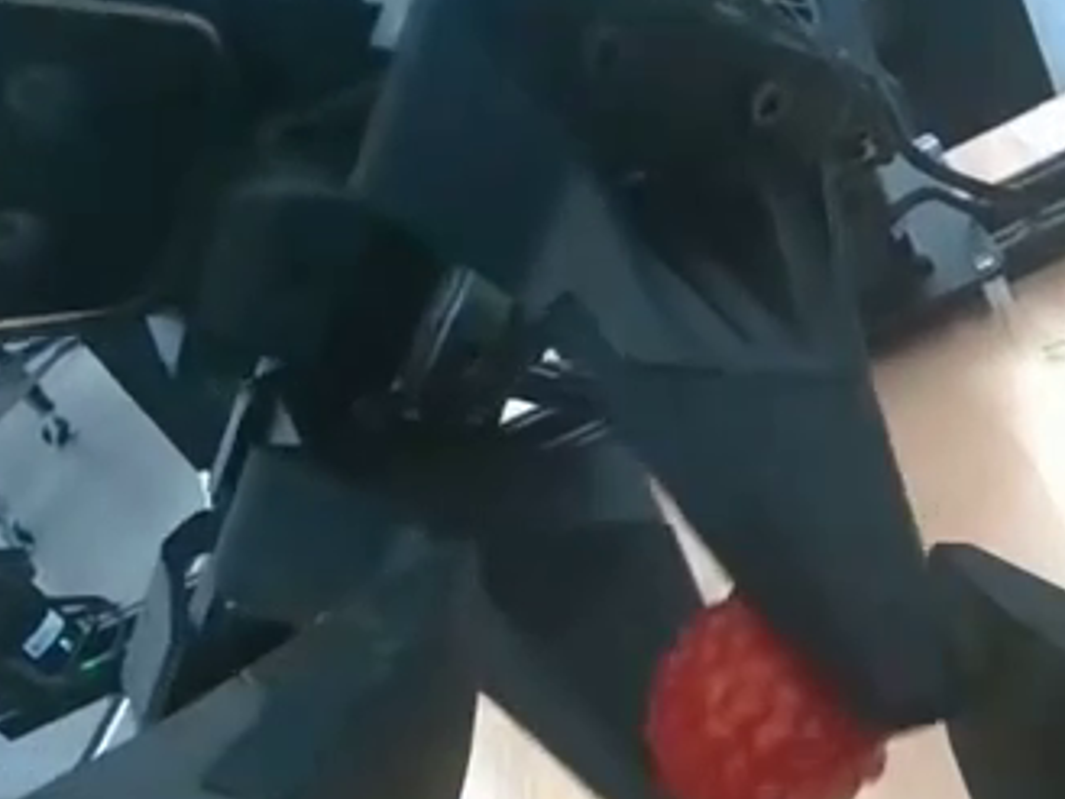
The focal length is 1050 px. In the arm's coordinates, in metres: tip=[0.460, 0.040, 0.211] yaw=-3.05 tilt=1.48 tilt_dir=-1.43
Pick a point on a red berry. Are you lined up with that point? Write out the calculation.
Red berry: pixel (765, 755)
Where the gripper would land, going straight down: (739, 610)
Offset right in the image ~ -0.001 m
Offset up in the image ~ -0.018 m
Image right, in the arm's axes = (cos(yaw), sin(yaw)) = (cos(-3.05), sin(-3.05)) = (-0.996, -0.091)
Image up, in the arm's axes = (-sin(yaw), cos(yaw)) = (0.091, -0.996)
Move = offset right * image right + offset up * image up = -0.001 * (-0.996, -0.091) + (-0.018) * (0.091, -0.996) = (-0.001, 0.018) m
Goal = tip + move = (0.460, 0.040) + (-0.001, 0.018) = (0.459, 0.058) m
Length of the move = sqrt((-0.001)**2 + 0.018**2) = 0.018 m
Lined up (within 0.02 m)? 0.018 < 0.02, so yes
